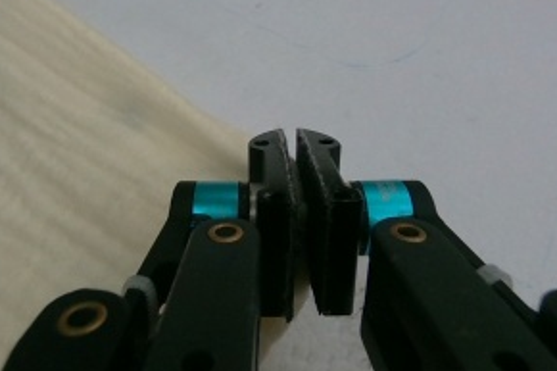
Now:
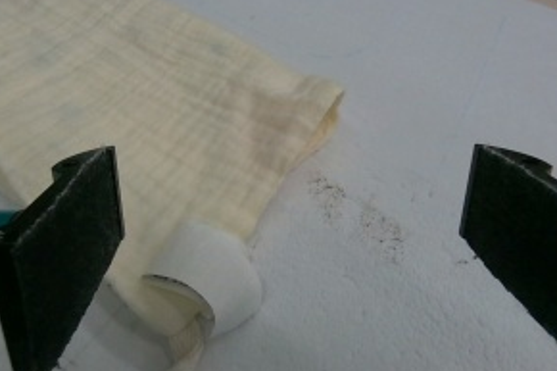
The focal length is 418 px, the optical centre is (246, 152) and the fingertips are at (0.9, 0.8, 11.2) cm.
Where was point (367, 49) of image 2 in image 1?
[423, 49]
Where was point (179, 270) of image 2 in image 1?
out of view
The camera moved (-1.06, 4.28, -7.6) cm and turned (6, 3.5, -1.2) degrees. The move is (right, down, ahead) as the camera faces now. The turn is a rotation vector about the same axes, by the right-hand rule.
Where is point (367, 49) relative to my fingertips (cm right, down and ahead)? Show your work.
In image 1: (423, 49)
Lens distortion: small
With the camera's turn undone = (423, 49) rotated by (-6, -3.5, 1.2) degrees = (392, 100)
Shift in y = 100 - 49 = 51 px
Pixels from centre = 100 - 152 = -52 px
Depth = (focal length * move down - pixels from centre * move ahead) / shift = (418 * 4.28 - (-52) * (-7.6)) / 51 = (1789.04 - 395.2) / 51 = 1393.84 / 51 = 27.3 cm
Right of the camera = (x - centre x) * depth / focal length = (367 - 246) * 27.3 / 418 = 7.9 cm
Down from the camera = (y - centre y) * depth / focal length = (49 - 152) * 27.3 / 418 = -6.7 cm
From the fingertips = (right, down, depth) - fingertips = (7.9, -6.7, 27.3) - (0.9, 0.8, 11.2) = (7.0, -7.5, 16.1) cm
Would the fingertips close on that exact spot? no
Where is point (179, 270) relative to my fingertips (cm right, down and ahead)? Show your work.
In image 1: out of view, so can't triangulate
Depth ~ 14.1 cm
Right of the camera = (x - centre x) * depth / focal length = (179 - 246) * 14.1 / 418 = -2.3 cm
Down from the camera = (y - centre y) * depth / focal length = (270 - 152) * 14.1 / 418 = 4.0 cm
From the fingertips = (right, down, depth) - fingertips = (-2.3, 4.0, 14.1) - (0.9, 0.8, 11.2) = (-3.2, 3.2, 2.9) cm
Would the fingertips close on that exact spot? no
